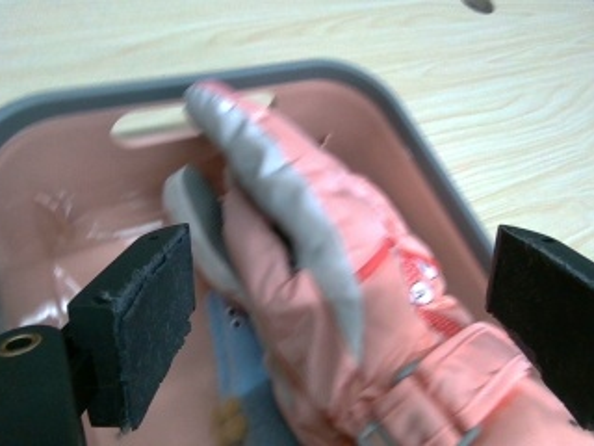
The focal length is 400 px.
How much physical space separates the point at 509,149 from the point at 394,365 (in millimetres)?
300

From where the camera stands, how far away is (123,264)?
0.07 metres

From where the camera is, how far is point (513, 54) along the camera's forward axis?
1.441 feet

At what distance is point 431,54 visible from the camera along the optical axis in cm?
39.5

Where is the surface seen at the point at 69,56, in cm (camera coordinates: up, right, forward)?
(11.4, -15.5, 27.6)

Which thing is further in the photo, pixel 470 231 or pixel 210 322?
pixel 210 322

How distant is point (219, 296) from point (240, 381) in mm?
47

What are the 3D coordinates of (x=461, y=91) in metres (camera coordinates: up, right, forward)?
(0.126, 0.159, 0.383)

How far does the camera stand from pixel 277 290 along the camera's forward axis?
15.2cm

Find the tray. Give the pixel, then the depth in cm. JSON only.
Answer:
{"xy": [23, 112], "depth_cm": 16.4}

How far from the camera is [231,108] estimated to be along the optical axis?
0.484 feet

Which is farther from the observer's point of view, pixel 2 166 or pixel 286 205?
pixel 2 166

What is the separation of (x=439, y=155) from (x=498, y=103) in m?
0.12

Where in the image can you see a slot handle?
(158, 119)

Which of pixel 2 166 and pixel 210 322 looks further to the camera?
pixel 210 322

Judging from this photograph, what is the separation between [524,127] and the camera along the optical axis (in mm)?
387

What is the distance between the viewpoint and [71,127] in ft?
0.58

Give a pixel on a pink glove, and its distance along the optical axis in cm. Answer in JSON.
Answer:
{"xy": [329, 231], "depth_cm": 14.3}

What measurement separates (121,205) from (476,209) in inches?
10.22

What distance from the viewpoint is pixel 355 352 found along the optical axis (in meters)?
0.14
